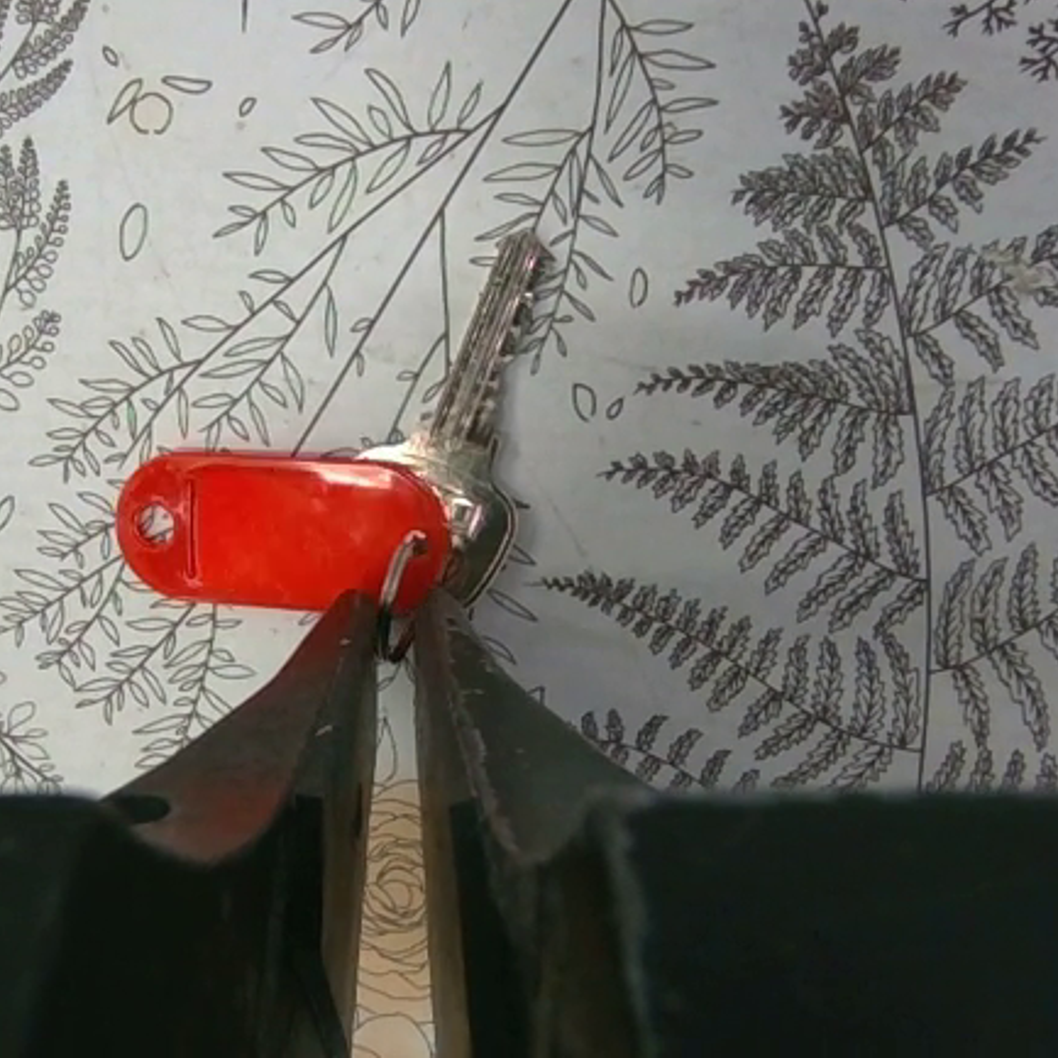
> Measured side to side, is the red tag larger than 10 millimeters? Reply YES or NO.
YES
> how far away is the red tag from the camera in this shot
roughly 148 millimeters
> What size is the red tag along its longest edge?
roughly 49 millimeters
